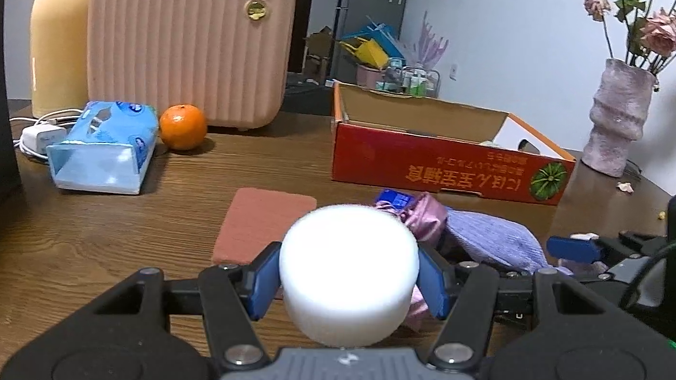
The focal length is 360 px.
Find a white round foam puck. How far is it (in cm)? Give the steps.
Location: (347, 260)
Edge pixels: (280, 275), (416, 275)
Span in the image = 416 - 280 = 136 px
Physical span ≈ 4.8 cm
Depth = focal length * physical span / span in the image = 360 * 4.8 / 136 = 12.7 cm
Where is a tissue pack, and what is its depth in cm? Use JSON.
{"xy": [107, 149], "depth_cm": 28.6}
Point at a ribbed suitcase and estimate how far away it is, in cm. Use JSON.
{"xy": [179, 30], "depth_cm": 41.9}
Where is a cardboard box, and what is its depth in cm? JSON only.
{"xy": [390, 141], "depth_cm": 39.5}
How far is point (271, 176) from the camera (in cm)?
40.5
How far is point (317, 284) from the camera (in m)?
0.115
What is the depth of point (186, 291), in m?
0.093
